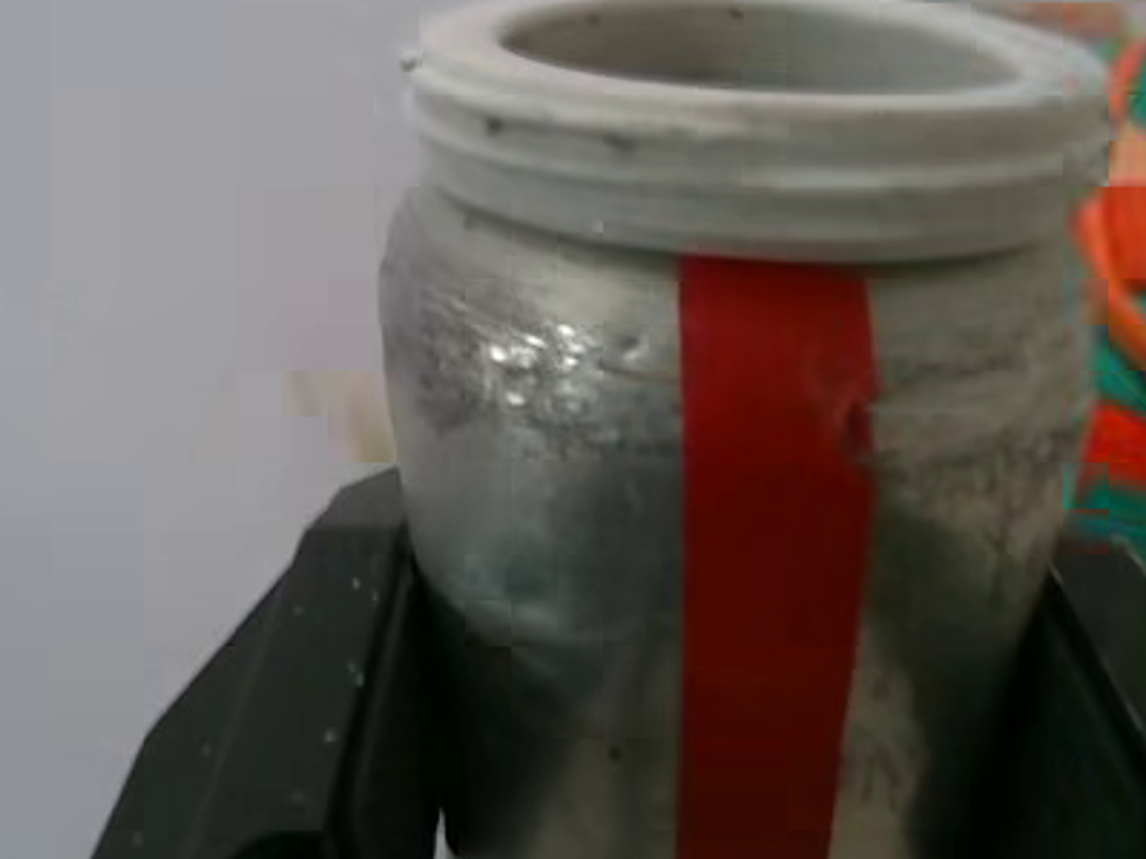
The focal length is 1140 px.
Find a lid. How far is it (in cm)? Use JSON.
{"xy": [690, 116], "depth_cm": 5.5}
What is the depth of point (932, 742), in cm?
7.1
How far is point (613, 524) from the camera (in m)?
0.061
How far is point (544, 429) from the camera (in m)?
0.061
